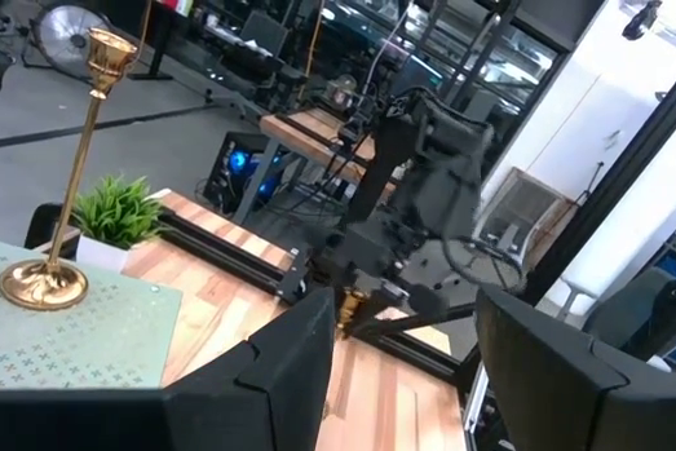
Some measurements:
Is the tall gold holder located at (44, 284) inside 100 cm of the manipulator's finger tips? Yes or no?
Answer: Yes
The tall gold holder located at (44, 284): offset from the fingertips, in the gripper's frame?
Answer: Left by 30.6 cm, down by 11.4 cm and forward by 24.0 cm
